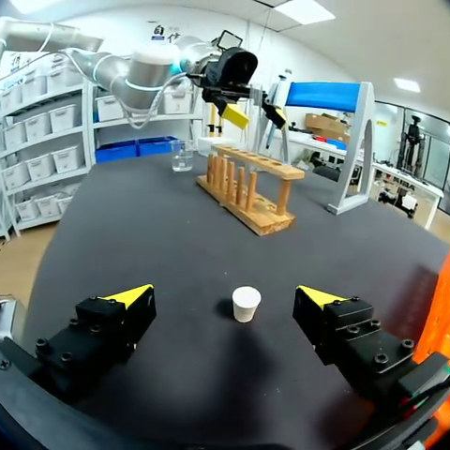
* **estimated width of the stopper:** 1.9 cm.
